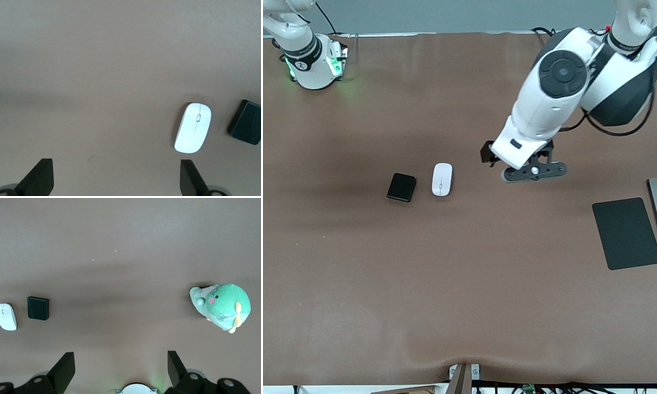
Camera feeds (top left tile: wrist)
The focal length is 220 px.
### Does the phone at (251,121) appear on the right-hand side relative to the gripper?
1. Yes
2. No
1. Yes

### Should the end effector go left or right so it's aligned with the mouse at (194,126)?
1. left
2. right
2. right

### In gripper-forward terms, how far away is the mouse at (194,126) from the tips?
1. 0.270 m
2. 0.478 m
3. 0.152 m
1. 0.270 m

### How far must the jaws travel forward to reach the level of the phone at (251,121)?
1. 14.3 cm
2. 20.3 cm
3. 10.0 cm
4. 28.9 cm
4. 28.9 cm

